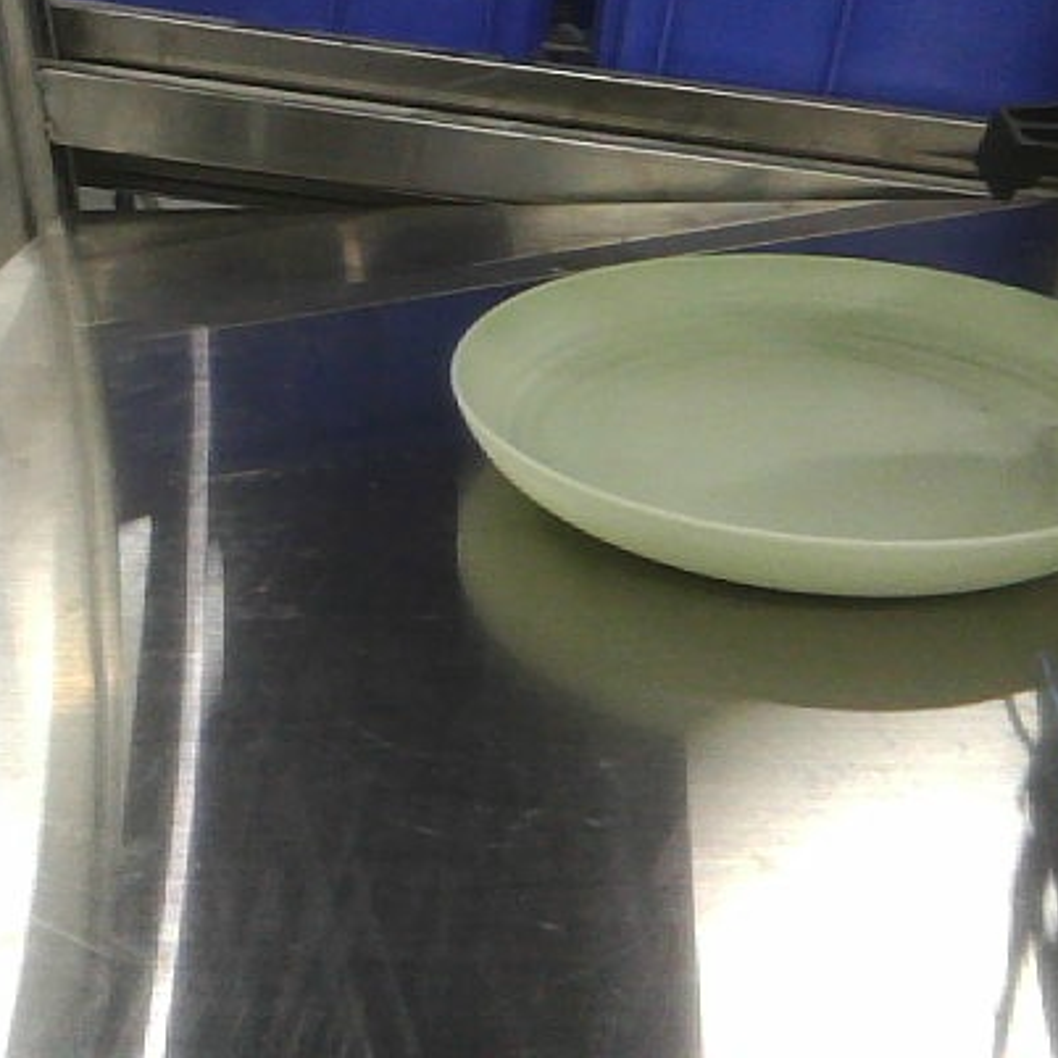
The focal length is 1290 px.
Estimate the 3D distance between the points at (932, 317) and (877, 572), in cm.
20.3
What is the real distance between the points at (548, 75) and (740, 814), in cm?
53.2
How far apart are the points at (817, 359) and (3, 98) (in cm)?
45.2
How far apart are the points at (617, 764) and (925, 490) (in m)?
0.151
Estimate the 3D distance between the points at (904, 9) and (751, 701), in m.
0.541
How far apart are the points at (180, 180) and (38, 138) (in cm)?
9.5
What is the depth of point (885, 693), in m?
0.329
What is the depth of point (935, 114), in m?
0.751
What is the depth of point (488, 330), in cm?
45.0
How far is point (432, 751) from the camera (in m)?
0.289
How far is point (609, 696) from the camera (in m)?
0.350
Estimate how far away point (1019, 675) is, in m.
0.335
